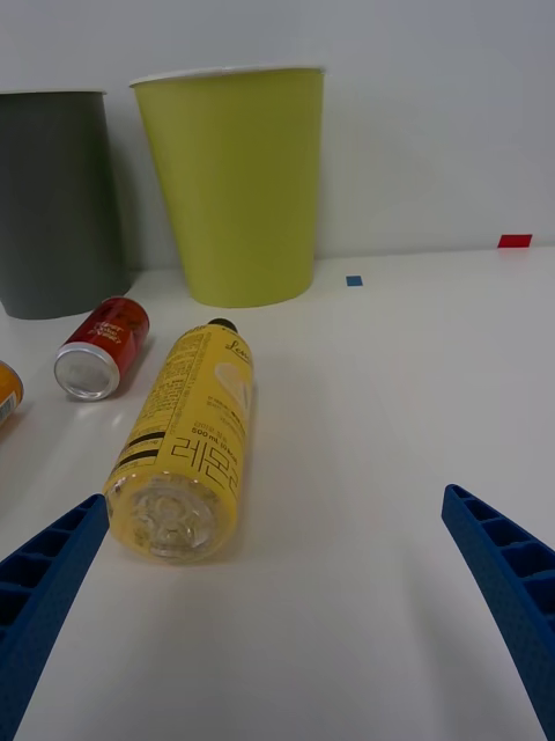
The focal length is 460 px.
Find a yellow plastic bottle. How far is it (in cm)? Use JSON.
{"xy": [191, 440], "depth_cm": 21.5}
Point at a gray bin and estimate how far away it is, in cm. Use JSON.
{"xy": [52, 203], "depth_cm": 47.6}
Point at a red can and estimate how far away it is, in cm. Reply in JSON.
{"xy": [103, 349], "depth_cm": 35.5}
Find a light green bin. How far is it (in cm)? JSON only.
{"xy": [237, 186], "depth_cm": 45.2}
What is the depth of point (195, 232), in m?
0.487
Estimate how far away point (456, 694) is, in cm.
17.1
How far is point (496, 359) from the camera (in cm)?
38.3
